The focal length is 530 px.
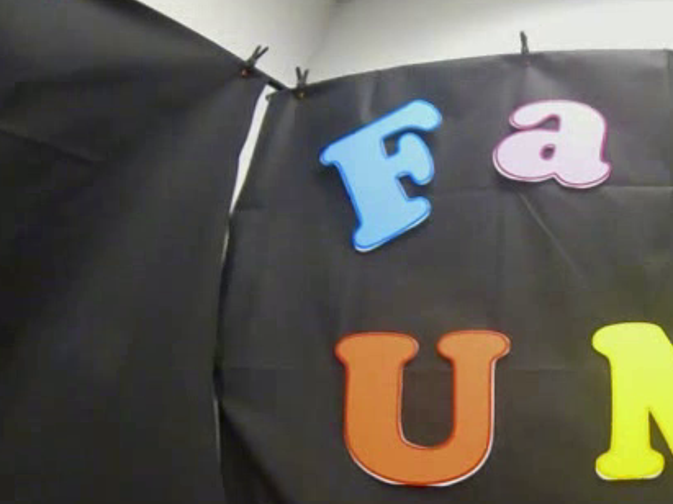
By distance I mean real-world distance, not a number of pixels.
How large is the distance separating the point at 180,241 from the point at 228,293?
0.552 ft

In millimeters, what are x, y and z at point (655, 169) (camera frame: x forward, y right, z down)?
(834, 563, -199)

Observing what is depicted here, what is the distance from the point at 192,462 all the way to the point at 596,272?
2.767 feet

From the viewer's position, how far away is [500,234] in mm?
917

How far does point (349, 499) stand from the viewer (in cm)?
82.6

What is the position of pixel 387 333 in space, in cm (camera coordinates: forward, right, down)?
(93.6, 9.2, 16.4)

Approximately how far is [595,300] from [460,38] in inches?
46.23

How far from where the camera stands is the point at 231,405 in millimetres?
1008

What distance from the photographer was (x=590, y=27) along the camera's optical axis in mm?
1294

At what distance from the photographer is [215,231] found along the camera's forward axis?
1.16m

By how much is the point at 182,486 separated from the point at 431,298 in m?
0.62

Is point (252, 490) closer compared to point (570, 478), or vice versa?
point (570, 478)

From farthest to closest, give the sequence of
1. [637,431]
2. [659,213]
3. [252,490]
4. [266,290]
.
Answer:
[266,290]
[252,490]
[659,213]
[637,431]

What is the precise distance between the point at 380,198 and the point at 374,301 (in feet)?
0.80

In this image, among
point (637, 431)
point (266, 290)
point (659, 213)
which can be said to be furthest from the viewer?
point (266, 290)

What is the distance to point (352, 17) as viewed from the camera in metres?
2.01

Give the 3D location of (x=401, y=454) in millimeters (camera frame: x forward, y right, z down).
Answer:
(822, 93, 379)

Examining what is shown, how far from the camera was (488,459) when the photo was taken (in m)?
0.76

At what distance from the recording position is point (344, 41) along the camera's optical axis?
6.240 ft

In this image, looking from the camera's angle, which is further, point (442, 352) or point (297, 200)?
point (297, 200)

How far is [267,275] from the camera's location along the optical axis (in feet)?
3.63

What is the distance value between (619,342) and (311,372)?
1.840 ft

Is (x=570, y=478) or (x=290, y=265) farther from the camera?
(x=290, y=265)
